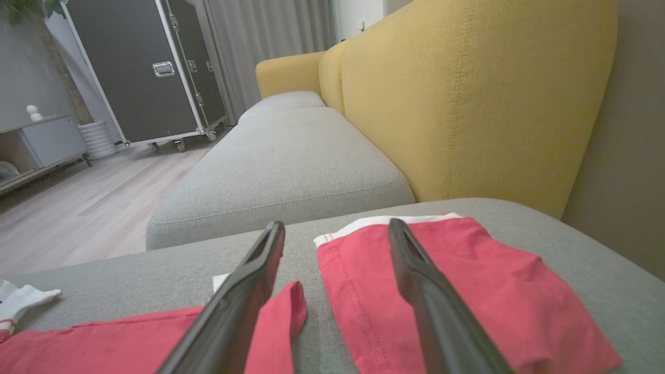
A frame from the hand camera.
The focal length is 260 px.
(1) Given the jersey at (130,343) and the black wheeled case at (145,72), return the one farther from the camera.
Solution: The black wheeled case.
(2) how far is it the jersey at (130,343) to the black wheeled case at (145,72)
Solution: 2.6 m.
(3) Which is more close to camera, the spot at pixel (127,162) or the spot at pixel (177,232)?
Solution: The spot at pixel (177,232).
(4) the spot at pixel (236,31) vs the spot at pixel (145,103), which is further away
Solution: The spot at pixel (236,31).
(5) i need the depth for the spot at pixel (94,216)
Solution: 1.4 m.
(6) Estimate the camera's range to the spot at pixel (220,120).
Solution: 2.8 m.
